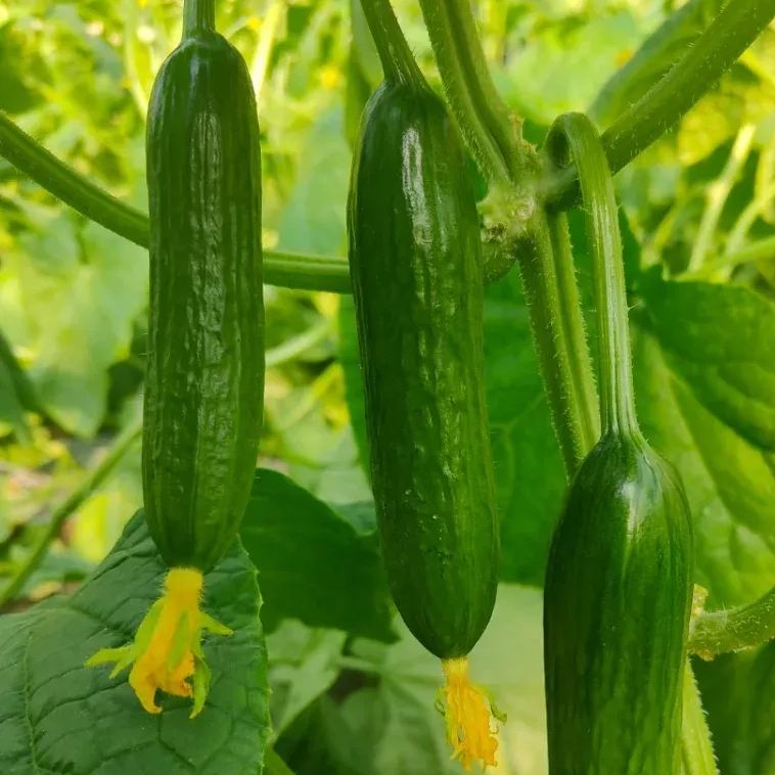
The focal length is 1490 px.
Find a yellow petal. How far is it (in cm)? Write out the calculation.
Location: (169, 642)
Edge pixels: (143, 708), (197, 570)
Size in pixels = √((197 - 143)² + (708 - 570)²) = 148 px
Physical size ≈ 3.4 cm
Distance = focal length × physical size / size in pixels = 1490 × 3.4 / 148 = 34.2 cm
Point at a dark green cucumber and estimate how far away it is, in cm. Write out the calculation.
Location: (425, 367)
Edge pixels: (401, 85), (450, 653)
Size in pixels = √((450 - 401)² + (653 - 85)²) = 570 px
Physical size ≈ 12.8 cm
Distance = focal length × physical size / size in pixels = 1490 × 12.8 / 570 = 33.5 cm
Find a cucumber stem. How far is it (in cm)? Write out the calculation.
Location: (604, 263)
Edge pixels: (577, 112), (629, 431)
Size in pixels = √((629 - 577)² + (431 - 112)²) = 323 px
Physical size ≈ 7.4 cm
Distance = focal length × physical size / size in pixels = 1490 × 7.4 / 323 = 34.1 cm
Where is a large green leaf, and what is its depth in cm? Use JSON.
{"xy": [745, 427], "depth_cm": 47.9}
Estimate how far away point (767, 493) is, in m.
0.480
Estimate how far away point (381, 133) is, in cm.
33.4
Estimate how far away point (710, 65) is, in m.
0.359
